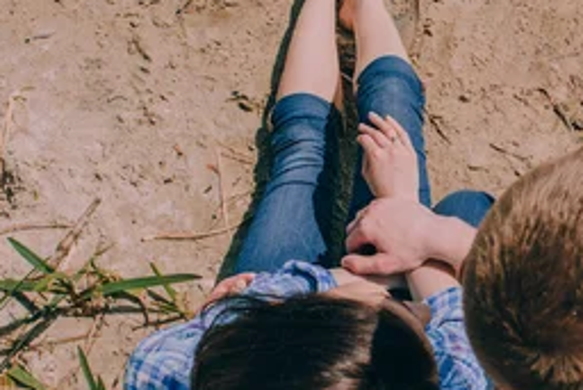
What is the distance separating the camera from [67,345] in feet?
8.64

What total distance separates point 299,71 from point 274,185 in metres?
0.43

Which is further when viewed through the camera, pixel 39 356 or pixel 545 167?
pixel 39 356

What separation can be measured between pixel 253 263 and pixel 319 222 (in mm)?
340

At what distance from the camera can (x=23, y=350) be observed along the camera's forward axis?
2614mm

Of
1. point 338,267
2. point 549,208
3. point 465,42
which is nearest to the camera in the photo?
point 549,208

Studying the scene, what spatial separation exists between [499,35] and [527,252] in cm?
193

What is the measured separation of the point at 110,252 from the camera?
8.99 ft

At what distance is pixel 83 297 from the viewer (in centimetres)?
262

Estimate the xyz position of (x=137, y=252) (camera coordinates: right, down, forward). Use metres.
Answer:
(-0.49, 0.19, 2.75)

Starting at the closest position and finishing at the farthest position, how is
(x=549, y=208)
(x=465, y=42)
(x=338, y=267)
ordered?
(x=549, y=208), (x=338, y=267), (x=465, y=42)

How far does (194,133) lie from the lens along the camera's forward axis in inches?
114

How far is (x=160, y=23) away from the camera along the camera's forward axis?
3.04 meters

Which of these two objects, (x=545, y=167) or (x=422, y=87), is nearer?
(x=545, y=167)

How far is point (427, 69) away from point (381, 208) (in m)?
0.83

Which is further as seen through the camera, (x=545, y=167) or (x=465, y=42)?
(x=465, y=42)

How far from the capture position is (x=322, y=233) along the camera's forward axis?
2643mm

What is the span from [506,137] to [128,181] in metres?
1.32

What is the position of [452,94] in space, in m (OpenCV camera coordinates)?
(0.59, -0.37, 2.98)

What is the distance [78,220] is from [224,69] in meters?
0.73

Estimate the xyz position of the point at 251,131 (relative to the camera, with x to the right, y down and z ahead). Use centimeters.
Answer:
(-13, -22, 292)

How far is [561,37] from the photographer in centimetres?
302

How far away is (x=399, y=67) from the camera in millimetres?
2775
